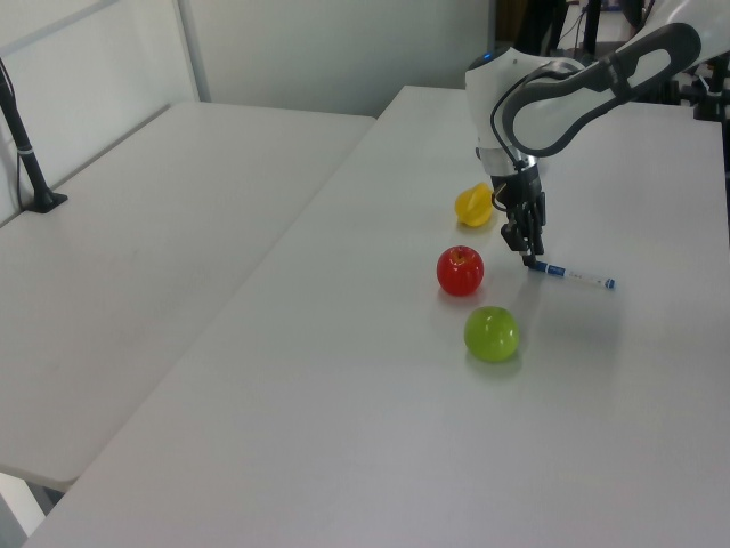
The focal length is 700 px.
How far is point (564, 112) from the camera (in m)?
0.905
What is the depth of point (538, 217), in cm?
115.9
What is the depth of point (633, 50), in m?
0.851
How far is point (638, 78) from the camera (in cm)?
86.2
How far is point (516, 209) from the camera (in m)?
1.109
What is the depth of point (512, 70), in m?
1.004
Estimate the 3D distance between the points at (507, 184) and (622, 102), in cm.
25.0
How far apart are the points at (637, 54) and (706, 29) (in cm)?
8.1
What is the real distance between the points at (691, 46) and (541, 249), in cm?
43.7
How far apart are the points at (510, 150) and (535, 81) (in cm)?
13.3
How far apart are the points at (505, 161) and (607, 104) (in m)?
0.204
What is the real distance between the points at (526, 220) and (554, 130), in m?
0.236
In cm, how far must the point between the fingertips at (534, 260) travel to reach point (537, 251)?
1.8
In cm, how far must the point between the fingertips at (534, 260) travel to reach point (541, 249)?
2.3
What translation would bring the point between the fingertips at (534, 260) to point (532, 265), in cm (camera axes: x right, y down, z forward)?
-1.0, 0.8, -2.5
